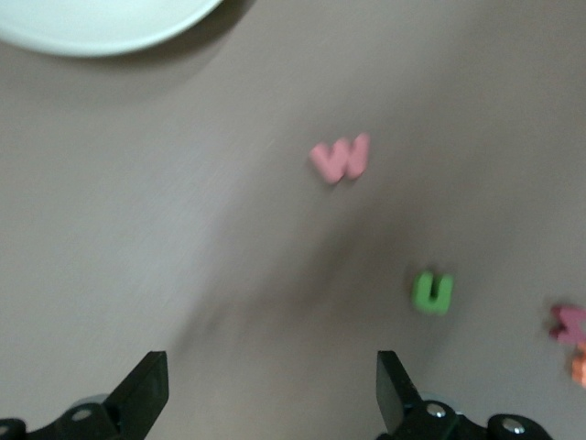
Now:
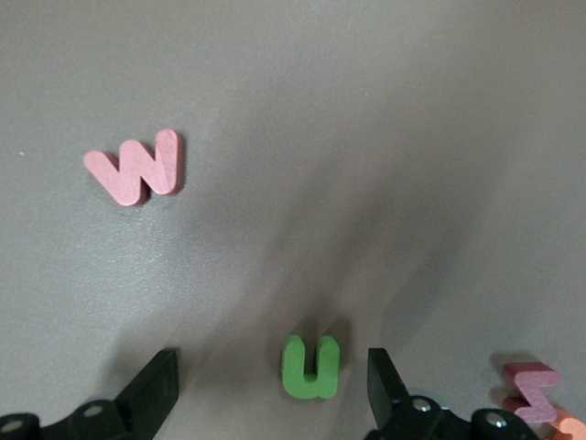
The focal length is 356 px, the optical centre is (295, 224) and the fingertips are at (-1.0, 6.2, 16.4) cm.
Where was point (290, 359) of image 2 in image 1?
[422, 286]
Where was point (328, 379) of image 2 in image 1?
[443, 302]
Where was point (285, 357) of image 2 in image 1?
[419, 284]
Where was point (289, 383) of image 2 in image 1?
[418, 304]
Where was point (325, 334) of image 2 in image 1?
[441, 273]
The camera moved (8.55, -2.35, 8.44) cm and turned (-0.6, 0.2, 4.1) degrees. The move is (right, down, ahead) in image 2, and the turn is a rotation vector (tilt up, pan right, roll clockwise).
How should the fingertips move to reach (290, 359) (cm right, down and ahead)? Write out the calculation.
In image 1: (422, 286)
Lens distortion: small
With the camera's turn undone = (422, 286) rotated by (0.6, -0.2, -4.1) degrees = (424, 273)
Disparity in x = 424 - 290 = 134 px
Pixels from centre = 424 - 295 = 129 px
Depth = (focal length · move right - pixels from centre · move ahead) / disparity = (356 · 8.55 - 129 · 8.44) / 134 = (3043.8 - 1088.76) / 134 = 1955.04 / 134 = 14.6 cm
Right of the camera = (x - centre x) · depth / focal length = (290 - 295) · 14.6 / 356 = -0.2 cm
Down from the camera = (y - centre y) · depth / focal length = (359 - 224) · 14.6 / 356 = 5.5 cm
From the fingertips = (right, down, depth) - fingertips = (-0.2, 5.5, 14.6) - (-1.0, 6.2, 16.4) = (0.8, -0.7, -1.8) cm
If I closed now, would that point be between the fingertips? yes
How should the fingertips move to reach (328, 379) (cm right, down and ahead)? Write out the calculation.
In image 1: (443, 302)
Lens distortion: small
With the camera's turn undone = (443, 302) rotated by (0.6, -0.2, -4.1) degrees = (446, 287)
Disparity in x = 446 - 328 = 118 px
Pixels from centre = 446 - 295 = 151 px
Depth = (focal length · move right - pixels from centre · move ahead) / disparity = (356 · 8.55 - 151 · 8.44) / 118 = (3043.8 - 1274.44) / 118 = 1769.36 / 118 = 15.0 cm
Right of the camera = (x - centre x) · depth / focal length = (328 - 295) · 15.0 / 356 = 1.4 cm
Down from the camera = (y - centre y) · depth / focal length = (379 - 224) · 15.0 / 356 = 6.5 cm
From the fingertips = (right, down, depth) - fingertips = (1.4, 6.5, 15.0) - (-1.0, 6.2, 16.4) = (2.4, 0.3, -1.4) cm
If I closed now, would that point be between the fingertips? maybe
